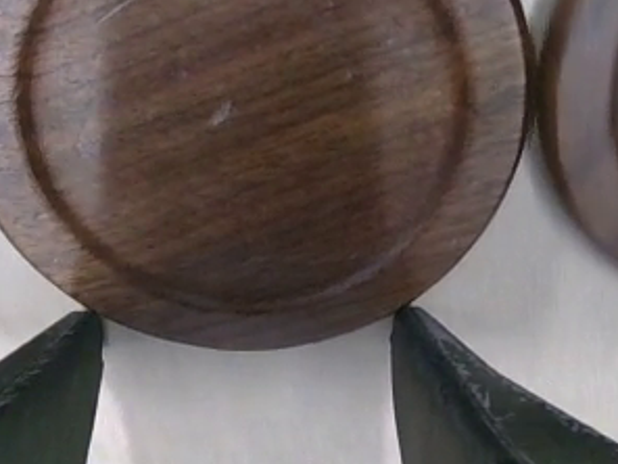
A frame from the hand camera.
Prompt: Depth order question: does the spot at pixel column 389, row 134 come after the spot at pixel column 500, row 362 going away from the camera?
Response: no

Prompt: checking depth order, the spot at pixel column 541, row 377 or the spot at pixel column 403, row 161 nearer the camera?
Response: spot at pixel column 403, row 161

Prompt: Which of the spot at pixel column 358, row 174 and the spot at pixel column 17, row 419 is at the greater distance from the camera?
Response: spot at pixel column 358, row 174

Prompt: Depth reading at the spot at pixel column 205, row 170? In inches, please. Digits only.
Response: 5.1

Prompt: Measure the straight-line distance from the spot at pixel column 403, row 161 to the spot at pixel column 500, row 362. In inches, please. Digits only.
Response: 1.9

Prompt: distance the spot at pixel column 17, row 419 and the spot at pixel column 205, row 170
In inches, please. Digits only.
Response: 1.9

